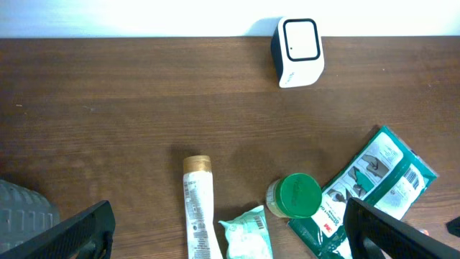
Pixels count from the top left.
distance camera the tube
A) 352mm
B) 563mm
A
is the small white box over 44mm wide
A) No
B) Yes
B
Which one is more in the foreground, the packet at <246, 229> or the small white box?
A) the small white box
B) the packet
B
